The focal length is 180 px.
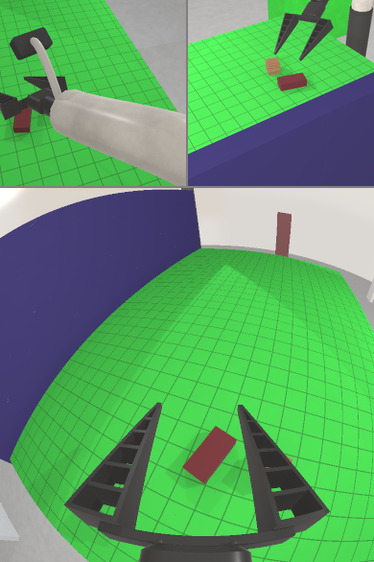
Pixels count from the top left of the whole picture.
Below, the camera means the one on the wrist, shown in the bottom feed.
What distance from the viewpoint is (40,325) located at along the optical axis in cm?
34.8

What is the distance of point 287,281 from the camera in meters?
0.550

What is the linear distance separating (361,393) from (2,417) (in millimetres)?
826

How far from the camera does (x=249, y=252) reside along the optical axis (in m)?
0.819

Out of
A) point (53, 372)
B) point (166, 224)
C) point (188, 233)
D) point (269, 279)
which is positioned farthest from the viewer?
point (188, 233)

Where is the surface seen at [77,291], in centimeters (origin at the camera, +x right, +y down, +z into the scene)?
(-31.8, -24.3, 41.7)

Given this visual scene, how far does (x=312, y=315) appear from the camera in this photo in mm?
410

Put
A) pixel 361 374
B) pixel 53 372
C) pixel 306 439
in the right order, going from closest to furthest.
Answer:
pixel 306 439
pixel 361 374
pixel 53 372

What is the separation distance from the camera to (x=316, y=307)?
43.2cm

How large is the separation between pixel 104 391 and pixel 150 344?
152 mm

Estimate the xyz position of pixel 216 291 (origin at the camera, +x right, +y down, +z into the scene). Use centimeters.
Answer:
(9.1, -27.4, 54.0)

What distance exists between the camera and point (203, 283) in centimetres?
59.1

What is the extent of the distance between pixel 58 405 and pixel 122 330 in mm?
267

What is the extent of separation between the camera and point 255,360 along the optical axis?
1.120 feet

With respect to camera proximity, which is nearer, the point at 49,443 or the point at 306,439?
the point at 306,439

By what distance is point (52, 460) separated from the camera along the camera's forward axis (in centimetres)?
27.5

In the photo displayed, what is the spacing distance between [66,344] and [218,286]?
0.513 m

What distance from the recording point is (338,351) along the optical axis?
31.9cm

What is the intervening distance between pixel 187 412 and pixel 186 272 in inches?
24.88

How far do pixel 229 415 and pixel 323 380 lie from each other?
8.18 inches

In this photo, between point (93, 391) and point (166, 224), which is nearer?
point (93, 391)

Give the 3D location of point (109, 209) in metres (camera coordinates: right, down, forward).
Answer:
(-0.261, -0.531, 0.370)
